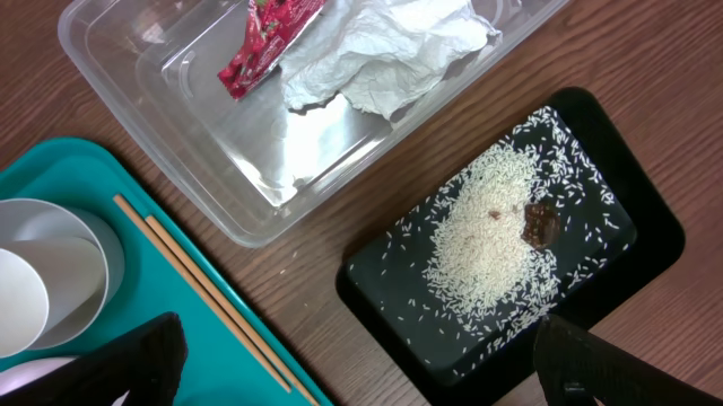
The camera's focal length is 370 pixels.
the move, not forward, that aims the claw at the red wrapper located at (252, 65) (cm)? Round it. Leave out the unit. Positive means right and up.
-9, 5

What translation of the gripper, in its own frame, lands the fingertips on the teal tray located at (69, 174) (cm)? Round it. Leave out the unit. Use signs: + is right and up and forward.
-26, -4, 23

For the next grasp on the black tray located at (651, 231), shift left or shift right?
right

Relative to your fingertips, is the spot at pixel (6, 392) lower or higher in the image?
lower

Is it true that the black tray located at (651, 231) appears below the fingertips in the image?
no

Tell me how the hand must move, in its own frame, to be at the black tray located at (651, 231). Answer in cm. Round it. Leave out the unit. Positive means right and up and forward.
28, -10, 24

